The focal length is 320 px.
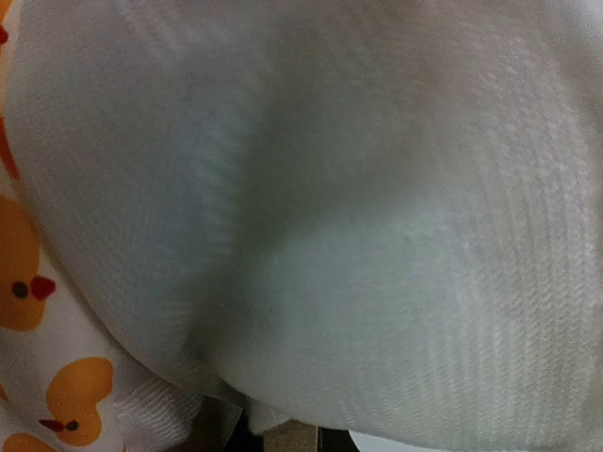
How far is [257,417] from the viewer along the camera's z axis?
6.5cm

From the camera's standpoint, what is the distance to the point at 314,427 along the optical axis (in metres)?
0.065

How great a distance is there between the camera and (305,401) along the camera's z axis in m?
0.061

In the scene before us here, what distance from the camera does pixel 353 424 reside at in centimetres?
6.1

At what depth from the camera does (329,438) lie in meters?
0.059
